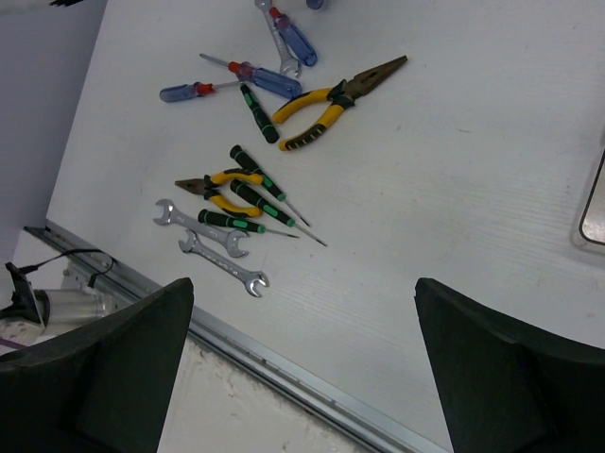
Which item is farther from the fingertips of the robot's gripper, the silver wrench seen at (288, 65) or the pliers seen at (343, 94)? silver wrench
Would moving the gripper ahead by 14 cm leave its fingertips short of the blue-handled screwdriver seen at (266, 79)? yes
Say left or right: where is the blue-handled screwdriver seen at (266, 79) relative to the gripper in the picture? left
